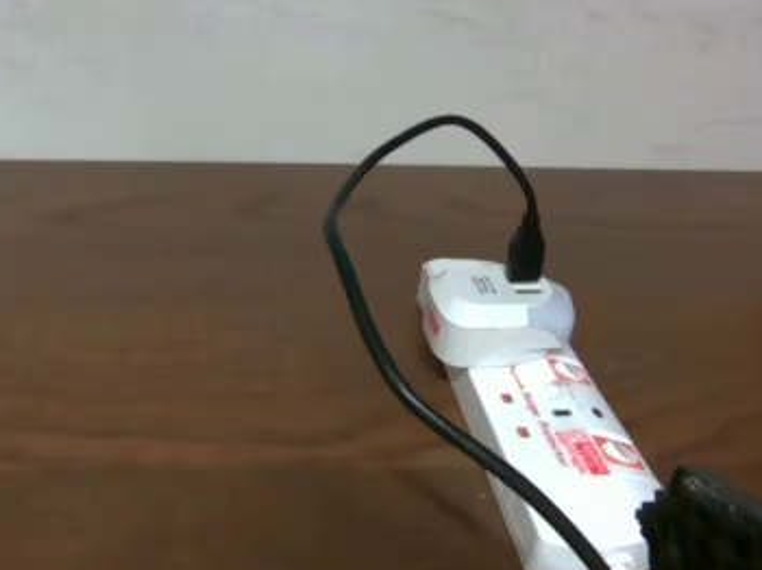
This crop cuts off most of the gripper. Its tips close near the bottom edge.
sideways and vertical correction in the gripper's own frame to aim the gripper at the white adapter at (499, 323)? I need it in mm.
The in-plane displacement from the gripper axis to the white adapter at (499, 323) amounts to 98mm to the right and 84mm down.
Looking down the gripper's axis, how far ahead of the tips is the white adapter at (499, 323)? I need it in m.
I'd say 0.223m.
